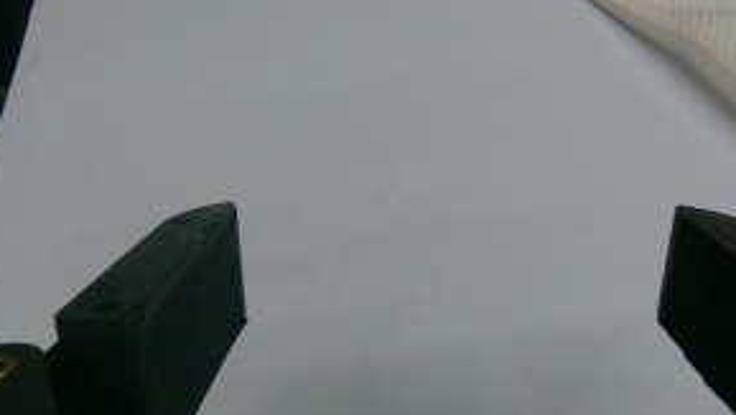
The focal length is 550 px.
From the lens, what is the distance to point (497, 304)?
0.178 metres

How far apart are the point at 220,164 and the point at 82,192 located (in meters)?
0.053

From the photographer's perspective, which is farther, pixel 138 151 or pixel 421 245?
pixel 138 151

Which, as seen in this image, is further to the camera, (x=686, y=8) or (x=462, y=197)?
(x=686, y=8)

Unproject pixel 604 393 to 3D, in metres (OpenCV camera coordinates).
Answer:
(0.069, 0.054, 0.157)

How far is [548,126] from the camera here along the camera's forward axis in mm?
235

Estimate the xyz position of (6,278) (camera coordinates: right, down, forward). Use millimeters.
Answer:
(-122, 24, 194)

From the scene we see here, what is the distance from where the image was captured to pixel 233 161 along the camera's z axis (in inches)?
8.93

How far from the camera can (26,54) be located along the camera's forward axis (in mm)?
287

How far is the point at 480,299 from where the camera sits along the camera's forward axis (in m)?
0.180

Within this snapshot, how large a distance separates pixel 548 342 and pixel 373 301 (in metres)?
0.057

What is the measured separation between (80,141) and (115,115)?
0.019 metres

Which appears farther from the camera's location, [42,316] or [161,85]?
[161,85]

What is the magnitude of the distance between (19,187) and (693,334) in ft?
0.767

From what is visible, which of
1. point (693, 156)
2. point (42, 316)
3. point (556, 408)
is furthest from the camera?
point (693, 156)

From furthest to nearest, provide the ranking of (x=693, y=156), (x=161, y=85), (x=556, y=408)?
(x=161, y=85) → (x=693, y=156) → (x=556, y=408)

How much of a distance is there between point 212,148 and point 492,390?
147mm

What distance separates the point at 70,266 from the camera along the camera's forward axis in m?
0.196

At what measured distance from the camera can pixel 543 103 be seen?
0.808ft

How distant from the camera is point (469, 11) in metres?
0.302

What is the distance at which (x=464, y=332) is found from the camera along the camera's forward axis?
17.2 centimetres

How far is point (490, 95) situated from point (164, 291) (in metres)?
0.208

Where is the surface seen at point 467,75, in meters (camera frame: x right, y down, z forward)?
(0.048, -0.063, 0.262)
